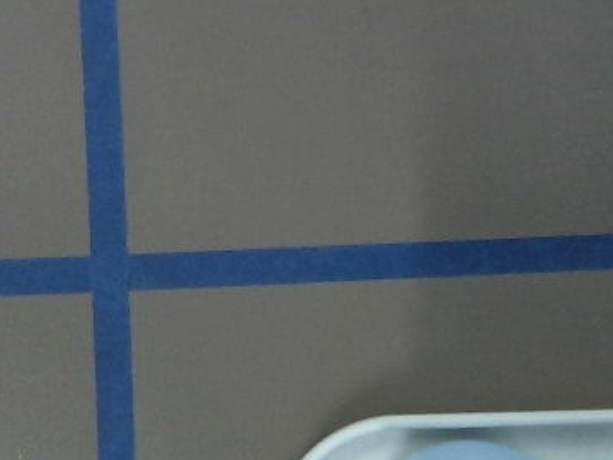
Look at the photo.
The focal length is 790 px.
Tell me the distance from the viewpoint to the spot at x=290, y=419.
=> 8.5 inches.
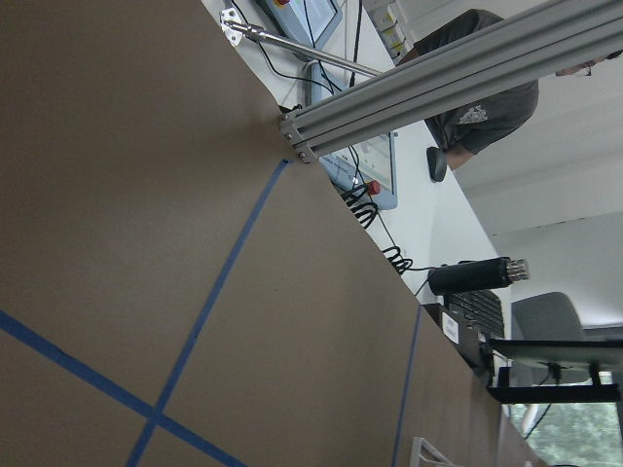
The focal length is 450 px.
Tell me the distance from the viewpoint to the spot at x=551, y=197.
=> 90.3 inches.
